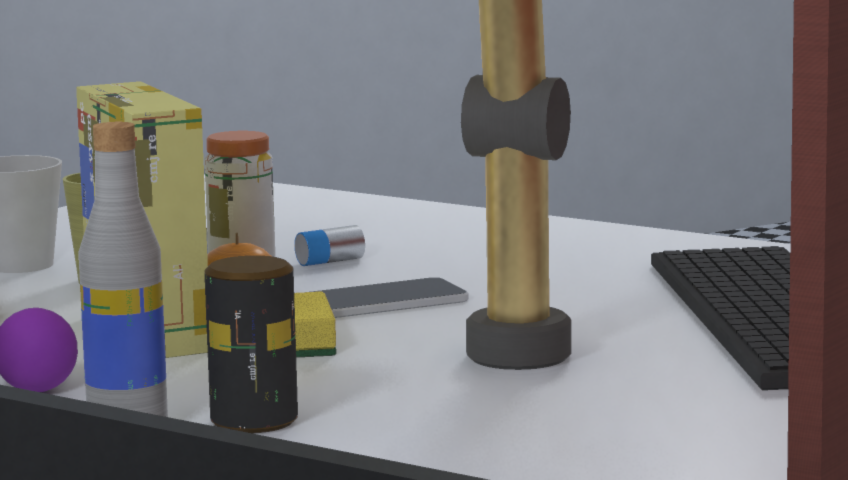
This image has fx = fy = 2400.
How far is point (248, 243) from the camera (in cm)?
210.4
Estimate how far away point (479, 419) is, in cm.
180.2
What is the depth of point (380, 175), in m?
5.095
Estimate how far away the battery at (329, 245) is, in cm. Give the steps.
Actual span: about 6.7 cm
Edge pixels: (295, 250), (364, 240)
Span in the image = sqrt((364 - 295)^2 + (250 - 240)^2) = 70 px
Distance = focal length * actual span / span in the image = 2400 * 6.7 / 70 = 229.7 cm
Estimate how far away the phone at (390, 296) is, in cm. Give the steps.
Actual span: about 12.6 cm
Edge pixels: (329, 304), (461, 288)
Span in the image = sqrt((461 - 329)^2 + (304 - 288)^2) = 133 px
Distance = focal length * actual span / span in the image = 2400 * 12.6 / 133 = 227.4 cm
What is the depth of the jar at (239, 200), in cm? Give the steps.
Actual span: about 10.0 cm
Edge pixels: (237, 131), (241, 242)
Span in the image = sqrt((241 - 237)^2 + (242 - 131)^2) = 111 px
Distance = focal length * actual span / span in the image = 2400 * 10.0 / 111 = 216.2 cm
